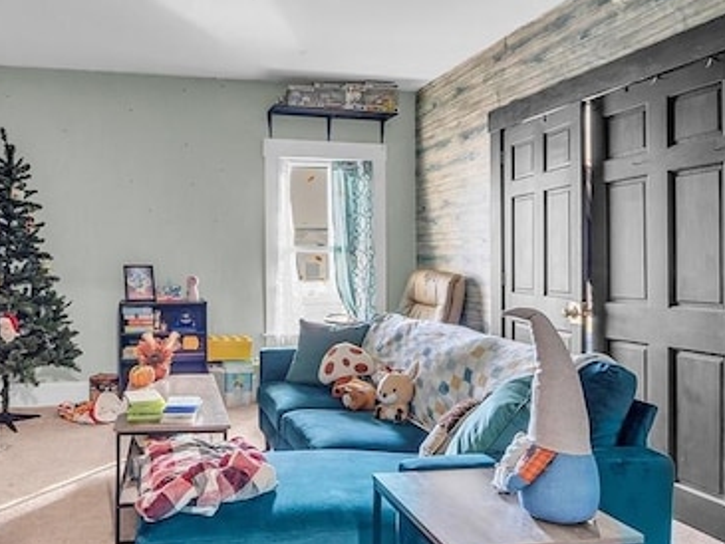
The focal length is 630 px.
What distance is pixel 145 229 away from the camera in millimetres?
4976

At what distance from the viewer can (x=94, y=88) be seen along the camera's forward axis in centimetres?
479

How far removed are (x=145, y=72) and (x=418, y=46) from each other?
2147 millimetres

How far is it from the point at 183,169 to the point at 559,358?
13.6ft

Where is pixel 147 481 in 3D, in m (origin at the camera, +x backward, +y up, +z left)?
(-1.80, -0.62, 0.64)

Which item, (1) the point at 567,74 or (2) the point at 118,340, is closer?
(1) the point at 567,74

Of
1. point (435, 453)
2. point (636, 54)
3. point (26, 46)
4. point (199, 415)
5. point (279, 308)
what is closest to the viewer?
point (435, 453)

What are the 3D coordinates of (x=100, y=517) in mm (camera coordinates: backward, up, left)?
(-2694, -1107, 1181)

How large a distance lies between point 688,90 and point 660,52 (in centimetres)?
24

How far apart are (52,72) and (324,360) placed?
3.26m

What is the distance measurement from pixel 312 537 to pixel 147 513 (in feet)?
1.51

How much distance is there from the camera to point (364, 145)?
559 cm

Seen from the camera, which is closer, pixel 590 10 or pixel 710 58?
pixel 710 58

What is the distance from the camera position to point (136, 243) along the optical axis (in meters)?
4.95

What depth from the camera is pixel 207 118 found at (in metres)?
5.12

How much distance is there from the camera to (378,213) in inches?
222

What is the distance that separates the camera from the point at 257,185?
17.4 ft

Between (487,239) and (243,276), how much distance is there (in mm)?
1991

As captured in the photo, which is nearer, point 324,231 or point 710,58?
point 710,58

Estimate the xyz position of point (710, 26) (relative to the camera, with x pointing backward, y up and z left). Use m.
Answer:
(-2.91, 1.03, -1.43)

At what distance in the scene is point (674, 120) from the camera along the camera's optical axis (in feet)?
10.5

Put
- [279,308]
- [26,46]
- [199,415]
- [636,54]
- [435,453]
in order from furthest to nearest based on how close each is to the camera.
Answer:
1. [279,308]
2. [26,46]
3. [636,54]
4. [199,415]
5. [435,453]

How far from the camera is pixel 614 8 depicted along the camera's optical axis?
3.47 meters
